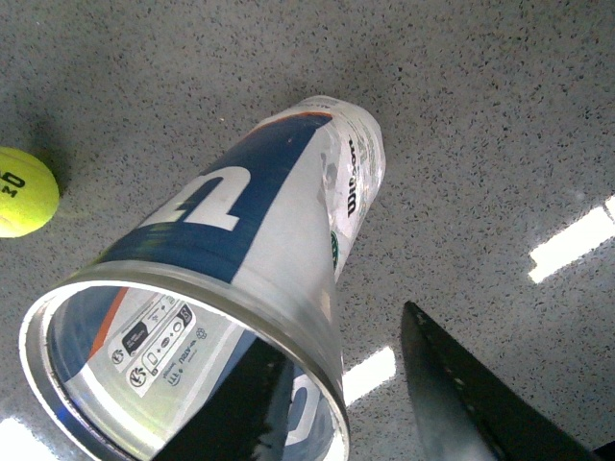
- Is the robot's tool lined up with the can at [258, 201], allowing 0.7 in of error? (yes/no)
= no
